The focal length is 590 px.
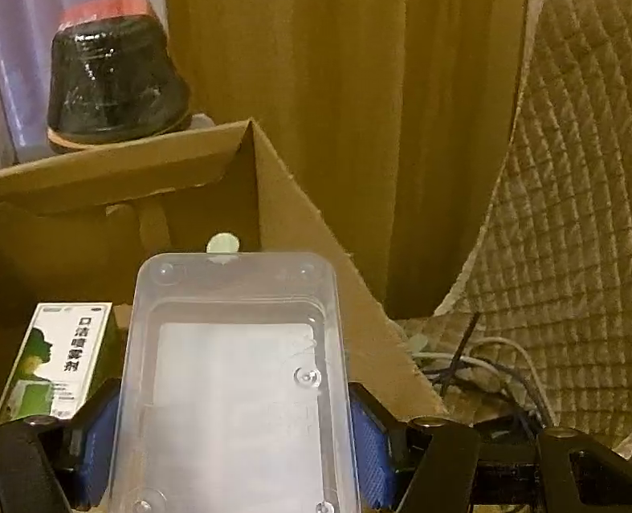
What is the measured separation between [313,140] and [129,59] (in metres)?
0.371

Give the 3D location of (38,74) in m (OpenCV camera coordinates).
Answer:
(-0.682, -0.461, 1.342)

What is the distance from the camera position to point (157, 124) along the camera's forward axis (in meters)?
0.474

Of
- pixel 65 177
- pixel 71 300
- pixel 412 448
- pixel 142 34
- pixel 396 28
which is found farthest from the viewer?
pixel 396 28

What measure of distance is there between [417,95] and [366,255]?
0.265 m

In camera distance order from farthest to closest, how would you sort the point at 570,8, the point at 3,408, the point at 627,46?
the point at 570,8
the point at 627,46
the point at 3,408

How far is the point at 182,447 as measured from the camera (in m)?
0.113

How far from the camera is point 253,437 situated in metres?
0.117

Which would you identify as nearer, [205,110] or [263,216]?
[263,216]

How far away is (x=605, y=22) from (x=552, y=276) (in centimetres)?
31.6

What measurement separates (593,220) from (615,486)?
0.641 meters

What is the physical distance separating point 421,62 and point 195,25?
30.8 cm

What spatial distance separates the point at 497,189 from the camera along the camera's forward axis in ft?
2.682

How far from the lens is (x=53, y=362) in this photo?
1.128 ft

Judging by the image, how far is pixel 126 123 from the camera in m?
0.461

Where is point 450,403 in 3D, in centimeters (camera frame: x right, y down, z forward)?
(17.6, 18.7, 74.7)

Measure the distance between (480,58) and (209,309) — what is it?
77.2cm

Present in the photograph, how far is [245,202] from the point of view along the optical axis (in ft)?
1.381

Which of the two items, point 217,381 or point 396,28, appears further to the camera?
point 396,28

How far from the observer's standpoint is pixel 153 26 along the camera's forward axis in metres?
0.465

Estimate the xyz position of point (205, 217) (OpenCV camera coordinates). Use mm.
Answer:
(-77, -28, 416)

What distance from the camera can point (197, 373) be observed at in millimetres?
127

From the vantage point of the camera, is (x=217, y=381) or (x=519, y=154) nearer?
(x=217, y=381)
